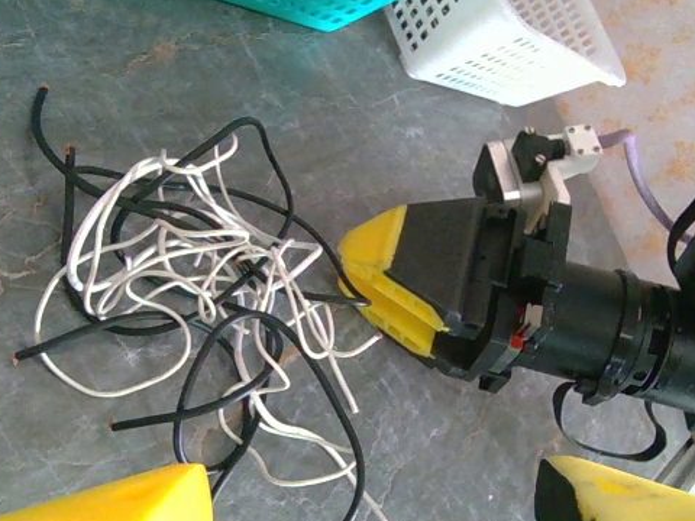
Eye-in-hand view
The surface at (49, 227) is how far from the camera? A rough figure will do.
around 9 inches
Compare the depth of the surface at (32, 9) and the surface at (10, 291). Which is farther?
the surface at (32, 9)
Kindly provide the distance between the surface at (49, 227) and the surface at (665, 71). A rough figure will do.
around 28 inches
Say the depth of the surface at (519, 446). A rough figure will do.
around 15 inches
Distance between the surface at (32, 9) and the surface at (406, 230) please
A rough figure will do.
around 8 inches
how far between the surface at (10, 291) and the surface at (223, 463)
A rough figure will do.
around 4 inches
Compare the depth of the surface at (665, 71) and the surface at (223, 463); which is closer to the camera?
the surface at (223, 463)
